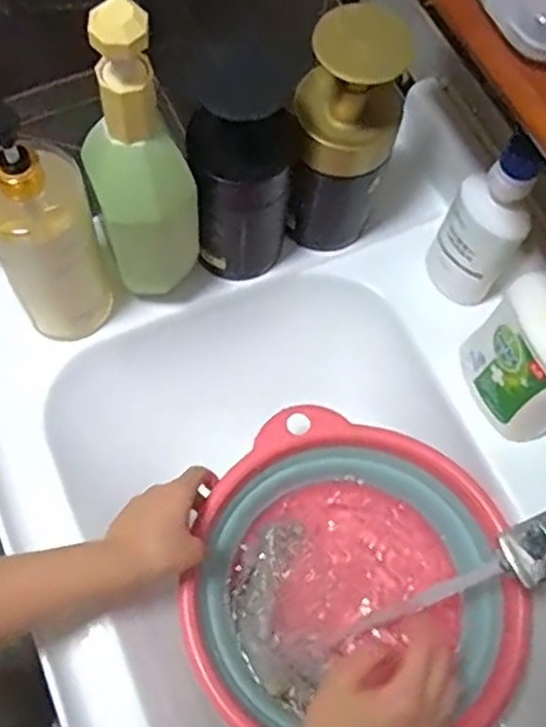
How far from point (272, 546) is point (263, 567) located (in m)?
0.020

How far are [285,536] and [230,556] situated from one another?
5.3 centimetres

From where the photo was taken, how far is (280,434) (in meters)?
0.610

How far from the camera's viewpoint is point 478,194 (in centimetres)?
55.0

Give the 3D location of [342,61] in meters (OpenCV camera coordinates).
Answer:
(0.046, -0.203, 0.485)

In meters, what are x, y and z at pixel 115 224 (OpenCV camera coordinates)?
(-0.112, -0.099, 0.494)

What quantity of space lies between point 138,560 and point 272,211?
0.295 metres

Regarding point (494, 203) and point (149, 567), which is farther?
point (494, 203)

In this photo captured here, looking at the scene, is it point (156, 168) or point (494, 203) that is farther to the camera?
point (494, 203)

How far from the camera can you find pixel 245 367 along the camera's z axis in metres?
0.711

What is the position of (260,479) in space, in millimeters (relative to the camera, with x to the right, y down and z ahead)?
(-12, 102, 616)

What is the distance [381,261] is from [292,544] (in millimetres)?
275

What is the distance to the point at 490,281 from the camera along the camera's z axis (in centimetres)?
61.5

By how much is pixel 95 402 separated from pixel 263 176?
0.259 meters

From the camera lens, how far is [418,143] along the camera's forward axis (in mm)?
677

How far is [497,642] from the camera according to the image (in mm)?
562

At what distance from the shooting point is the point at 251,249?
2.002ft

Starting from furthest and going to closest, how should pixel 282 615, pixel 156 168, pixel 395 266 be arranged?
pixel 395 266
pixel 282 615
pixel 156 168

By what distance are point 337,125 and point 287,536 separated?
348mm

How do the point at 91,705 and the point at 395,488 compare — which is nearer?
the point at 91,705

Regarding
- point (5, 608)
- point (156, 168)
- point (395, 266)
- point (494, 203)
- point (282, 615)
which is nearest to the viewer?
point (5, 608)

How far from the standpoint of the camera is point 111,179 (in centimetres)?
48.3

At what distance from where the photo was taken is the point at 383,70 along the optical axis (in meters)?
0.490
